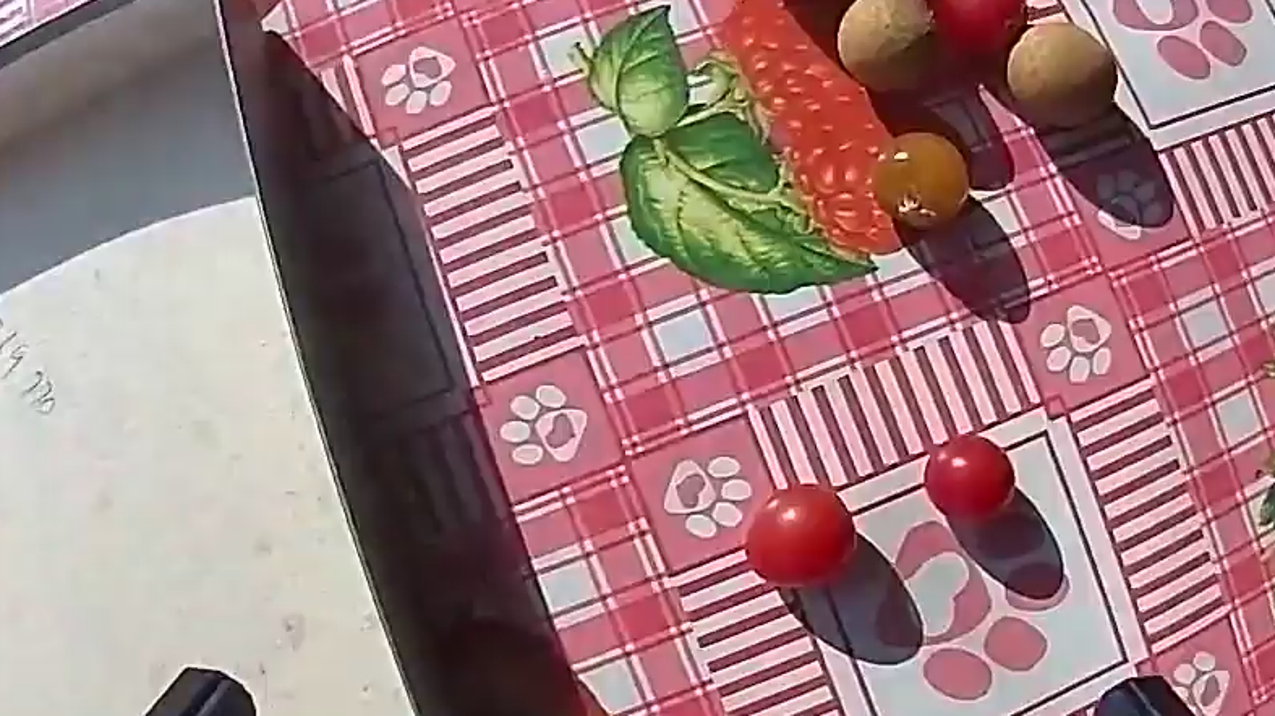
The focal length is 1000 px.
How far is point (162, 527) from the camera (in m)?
0.222
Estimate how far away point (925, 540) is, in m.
0.226
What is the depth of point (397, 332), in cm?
23.2
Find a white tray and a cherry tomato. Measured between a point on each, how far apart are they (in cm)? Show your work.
White tray: pixel (13, 449), depth ~ 22.4 cm
Cherry tomato: pixel (797, 538), depth ~ 20.9 cm
Difference in the image plane ~ 20.1 cm
Depth difference = 22.4 - 20.9 = 1.5 cm
Distance = sqrt(difference in the image plane**2 + depth difference**2) = sqrt(20.1**2 + 1.5**2) = 20.2 cm
